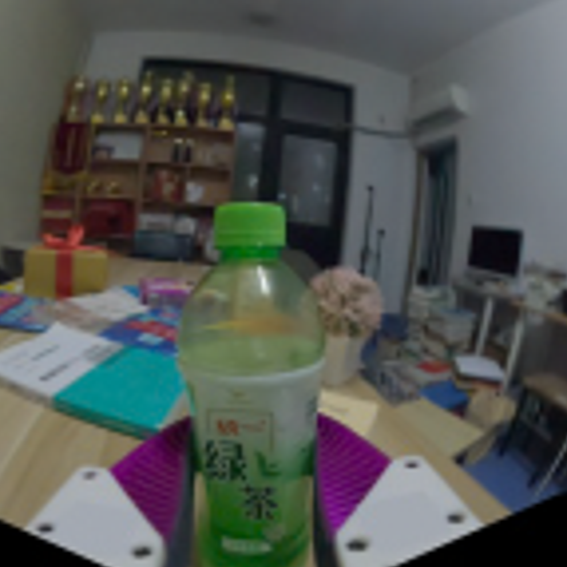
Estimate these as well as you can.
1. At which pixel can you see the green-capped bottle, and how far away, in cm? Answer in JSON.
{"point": [251, 402], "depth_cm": 10}
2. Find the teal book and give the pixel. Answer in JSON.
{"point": [124, 386]}
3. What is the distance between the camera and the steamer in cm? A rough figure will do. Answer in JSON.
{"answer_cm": null}
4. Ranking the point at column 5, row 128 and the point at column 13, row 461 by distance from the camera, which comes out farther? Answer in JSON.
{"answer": "point at column 5, row 128"}
